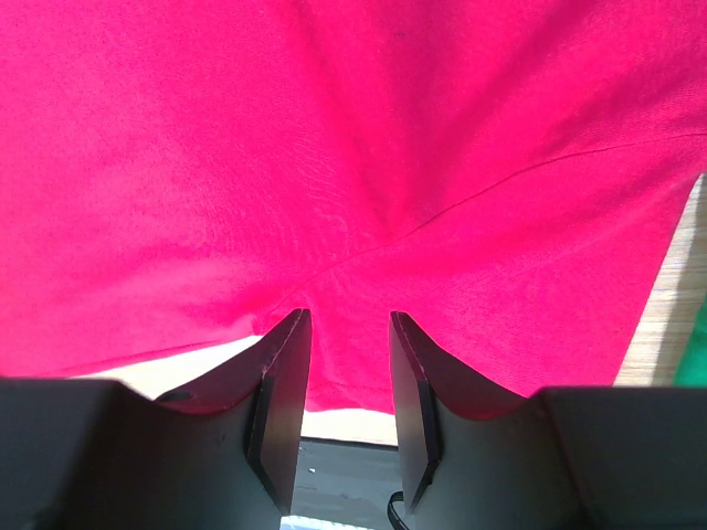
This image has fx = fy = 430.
Is the spot at (192, 404) set back farther from the camera than the spot at (625, 200)? Answer yes or no.
=> no
Is the spot at (71, 294) set back farther from the camera than the spot at (108, 236)? Answer yes or no.
=> yes
Is the spot at (376, 44) set back farther from the camera than the spot at (144, 131)? Answer yes or no.
=> no
So how far away from us is the spot at (558, 128) in this picture? (in centimeters) Answer in a sentence.
=> The camera sees the spot at (558, 128) at a depth of 14.8 cm.
I need the actual distance from the spot at (192, 404) to the spot at (558, 128), not the on-screen one. (in centimeters) Answer in a sentence.
=> The spot at (192, 404) and the spot at (558, 128) are 14.3 cm apart.
